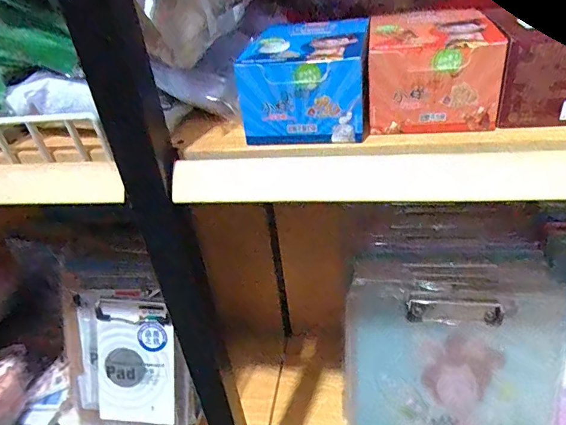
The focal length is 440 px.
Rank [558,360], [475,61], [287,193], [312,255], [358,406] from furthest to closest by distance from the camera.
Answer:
[312,255] > [358,406] > [558,360] > [287,193] > [475,61]

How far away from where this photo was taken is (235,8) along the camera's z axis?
32.7cm

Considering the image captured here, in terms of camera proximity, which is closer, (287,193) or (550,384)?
(287,193)

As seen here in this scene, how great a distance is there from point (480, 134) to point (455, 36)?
63 millimetres

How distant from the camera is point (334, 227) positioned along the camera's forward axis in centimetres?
69.7

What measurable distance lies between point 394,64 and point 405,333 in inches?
12.41

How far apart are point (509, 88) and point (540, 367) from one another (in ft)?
1.12

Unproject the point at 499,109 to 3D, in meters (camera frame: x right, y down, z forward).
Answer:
(0.137, -0.065, 0.272)

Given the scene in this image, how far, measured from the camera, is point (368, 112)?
0.29 metres

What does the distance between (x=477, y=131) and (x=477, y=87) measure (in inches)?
1.20

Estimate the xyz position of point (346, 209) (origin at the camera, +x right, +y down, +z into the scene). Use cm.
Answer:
(9.8, -0.5, 67.5)

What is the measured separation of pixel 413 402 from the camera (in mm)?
499

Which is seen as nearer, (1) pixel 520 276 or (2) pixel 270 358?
(1) pixel 520 276

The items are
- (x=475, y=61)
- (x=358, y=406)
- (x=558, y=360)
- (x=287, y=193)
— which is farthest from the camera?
(x=358, y=406)

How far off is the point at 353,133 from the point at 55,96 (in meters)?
0.23

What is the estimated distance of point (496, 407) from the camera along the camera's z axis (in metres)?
0.48

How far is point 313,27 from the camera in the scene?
0.32 metres

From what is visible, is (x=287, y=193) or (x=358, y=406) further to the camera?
(x=358, y=406)

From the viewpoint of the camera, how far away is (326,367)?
729mm

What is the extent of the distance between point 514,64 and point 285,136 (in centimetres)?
14.6

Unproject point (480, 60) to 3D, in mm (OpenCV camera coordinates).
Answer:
(116, -90, 254)

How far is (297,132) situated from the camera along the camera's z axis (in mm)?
288

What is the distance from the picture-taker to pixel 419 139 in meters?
0.28
